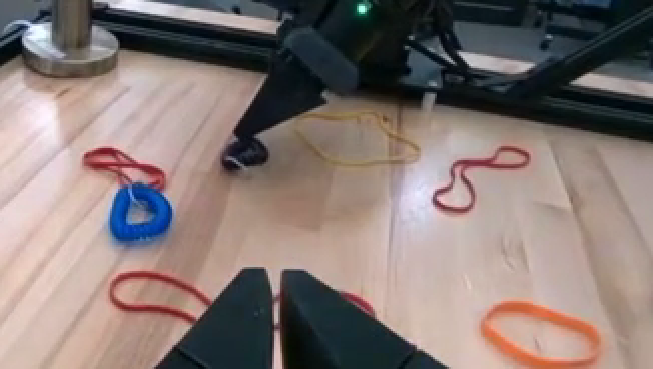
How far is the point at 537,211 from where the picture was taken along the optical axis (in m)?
0.52

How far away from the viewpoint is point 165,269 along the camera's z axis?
38.4cm

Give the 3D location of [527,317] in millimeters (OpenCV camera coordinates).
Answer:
(117, 79, 409)

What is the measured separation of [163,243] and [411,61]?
1.290 feet

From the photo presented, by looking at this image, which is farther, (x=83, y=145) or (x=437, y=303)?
(x=83, y=145)

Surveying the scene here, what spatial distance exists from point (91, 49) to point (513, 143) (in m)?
0.41

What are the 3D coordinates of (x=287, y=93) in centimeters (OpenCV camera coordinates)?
(-3.2, -7.0, 50.3)

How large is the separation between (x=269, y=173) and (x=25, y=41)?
304 mm

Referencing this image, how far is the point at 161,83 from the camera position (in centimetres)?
62.2

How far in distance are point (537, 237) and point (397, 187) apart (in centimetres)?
10.5

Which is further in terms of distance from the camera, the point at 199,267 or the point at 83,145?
the point at 83,145

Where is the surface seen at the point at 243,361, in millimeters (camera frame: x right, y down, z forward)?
(-9, 20, 71)

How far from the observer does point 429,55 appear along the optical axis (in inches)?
27.37

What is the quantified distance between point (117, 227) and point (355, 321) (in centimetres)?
34.2

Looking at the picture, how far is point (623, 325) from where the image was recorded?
42.1 centimetres

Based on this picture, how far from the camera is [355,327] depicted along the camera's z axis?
0.08 m

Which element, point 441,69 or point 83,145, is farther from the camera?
point 441,69

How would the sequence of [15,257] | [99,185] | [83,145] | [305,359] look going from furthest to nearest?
[83,145] → [99,185] → [15,257] → [305,359]

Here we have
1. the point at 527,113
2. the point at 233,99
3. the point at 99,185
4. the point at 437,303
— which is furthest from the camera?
the point at 527,113

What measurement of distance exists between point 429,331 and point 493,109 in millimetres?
351

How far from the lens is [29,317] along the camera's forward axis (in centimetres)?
32.9

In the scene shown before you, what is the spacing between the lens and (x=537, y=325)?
40.5 centimetres

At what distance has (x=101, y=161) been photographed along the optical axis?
47.8cm
